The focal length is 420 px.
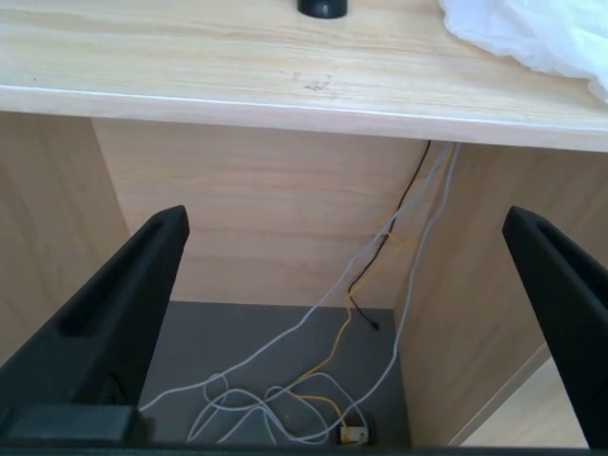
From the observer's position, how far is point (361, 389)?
43.68 inches

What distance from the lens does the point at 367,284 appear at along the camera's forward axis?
117.9cm

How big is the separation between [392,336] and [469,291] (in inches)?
19.09

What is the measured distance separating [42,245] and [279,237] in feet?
1.69

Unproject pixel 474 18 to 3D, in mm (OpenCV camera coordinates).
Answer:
(150, -185, 368)

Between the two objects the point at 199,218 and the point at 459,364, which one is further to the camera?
the point at 199,218

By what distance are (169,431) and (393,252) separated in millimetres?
711

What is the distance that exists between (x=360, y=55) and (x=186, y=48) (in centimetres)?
13.6

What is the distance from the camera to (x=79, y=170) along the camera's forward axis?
31.84 inches

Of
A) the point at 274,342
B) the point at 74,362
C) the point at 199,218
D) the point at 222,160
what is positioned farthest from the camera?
the point at 274,342

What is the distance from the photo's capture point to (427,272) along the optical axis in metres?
0.99

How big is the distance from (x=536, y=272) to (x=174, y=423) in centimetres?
111.0

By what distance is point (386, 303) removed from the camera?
1242mm

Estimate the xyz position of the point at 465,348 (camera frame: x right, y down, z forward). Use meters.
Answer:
(0.302, 0.227, 0.771)

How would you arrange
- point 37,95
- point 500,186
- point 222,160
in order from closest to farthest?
point 37,95, point 500,186, point 222,160

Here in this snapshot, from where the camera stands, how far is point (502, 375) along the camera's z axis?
64.1cm

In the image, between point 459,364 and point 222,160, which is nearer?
point 459,364

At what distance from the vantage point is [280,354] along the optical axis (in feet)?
3.82

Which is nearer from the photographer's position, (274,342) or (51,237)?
(51,237)

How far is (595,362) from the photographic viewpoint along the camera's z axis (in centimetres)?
8.8

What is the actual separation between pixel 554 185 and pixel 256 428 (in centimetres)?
87.0

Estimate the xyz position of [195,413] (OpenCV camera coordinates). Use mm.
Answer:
(-272, 468, 1058)

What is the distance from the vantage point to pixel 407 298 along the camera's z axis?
1133 mm
